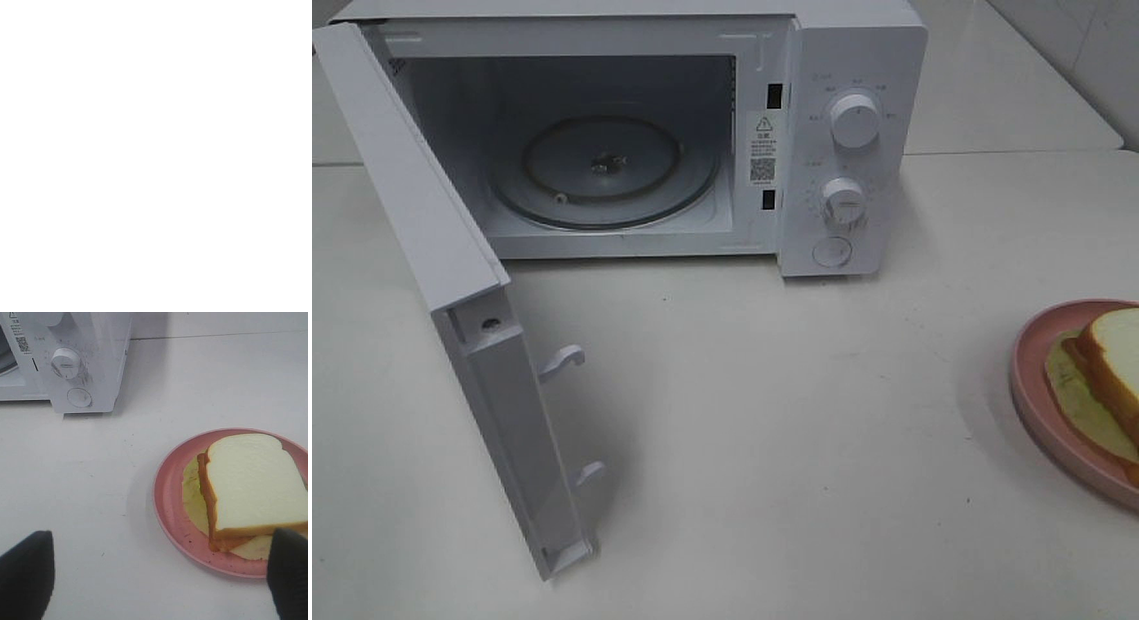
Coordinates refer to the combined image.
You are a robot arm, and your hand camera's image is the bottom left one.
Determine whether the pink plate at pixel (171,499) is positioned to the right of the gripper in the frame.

yep

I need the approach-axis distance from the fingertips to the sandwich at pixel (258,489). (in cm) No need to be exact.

The sandwich at pixel (258,489) lies ahead of the gripper tips, along the gripper axis, by 24 centimetres.

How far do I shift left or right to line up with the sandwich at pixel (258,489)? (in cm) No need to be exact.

Centering the tool tip on the sandwich at pixel (258,489) calls for a sideways translation of 11 centimetres right.

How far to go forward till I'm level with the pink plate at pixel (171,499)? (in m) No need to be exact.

The approach depth from the fingertips to the pink plate at pixel (171,499) is about 0.28 metres.

